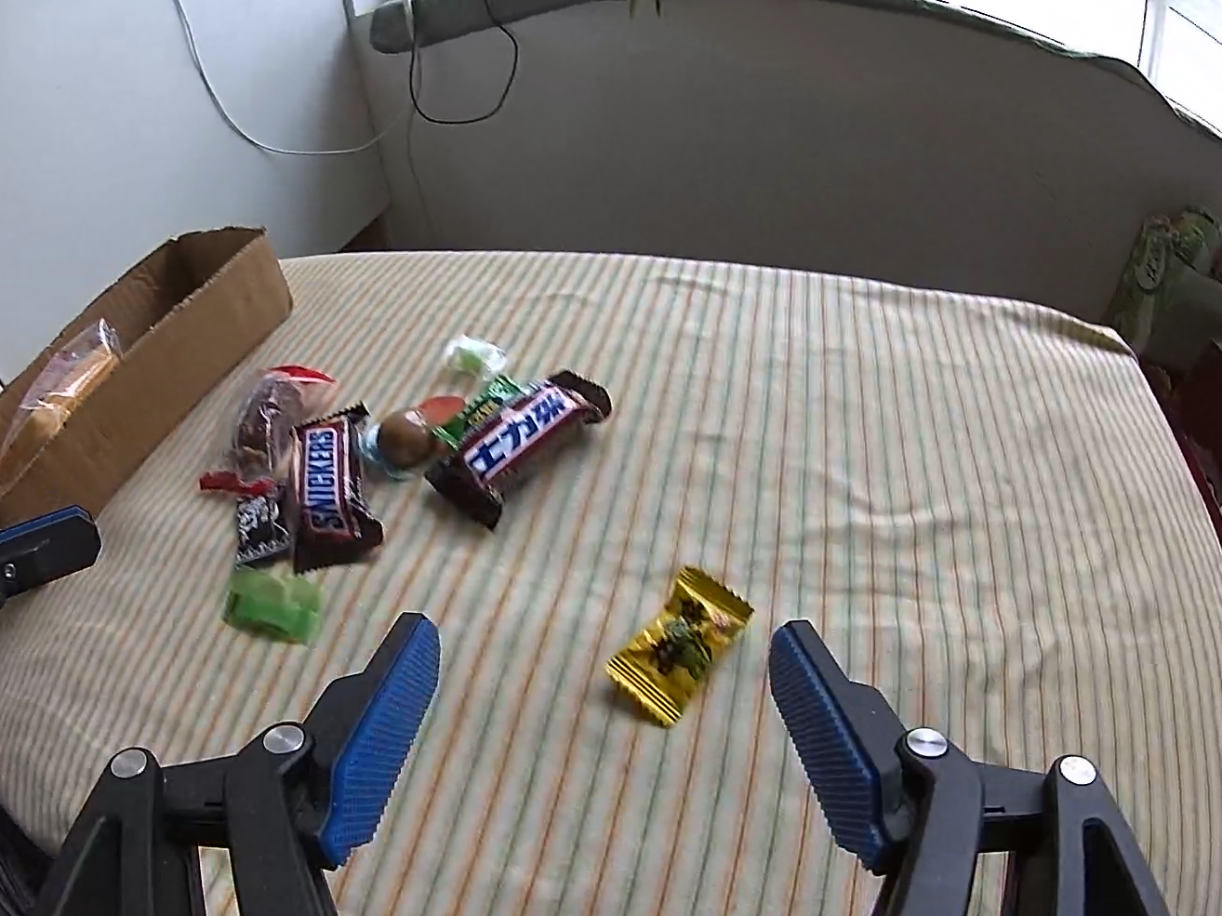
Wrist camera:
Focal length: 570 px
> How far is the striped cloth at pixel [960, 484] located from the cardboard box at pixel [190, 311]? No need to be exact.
41 cm
